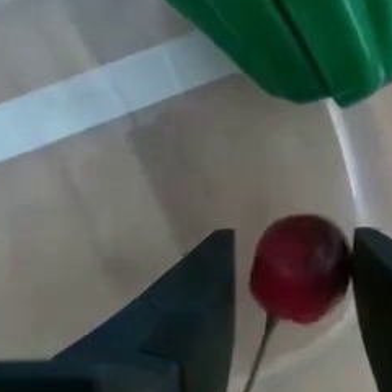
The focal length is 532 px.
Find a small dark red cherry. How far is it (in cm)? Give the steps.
Position in the image: (301, 266)
Edge pixels: (290, 320), (311, 215)
Size in pixels = sqrt((311 - 290)^2 + (320 - 215)^2) = 107 px
Real size ≈ 2.1 cm
Depth = focal length * real size / size in pixels = 532 * 2.1 / 107 = 10.4 cm
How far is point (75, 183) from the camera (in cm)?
12.0
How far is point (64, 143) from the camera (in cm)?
12.0
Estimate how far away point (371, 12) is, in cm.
8.5
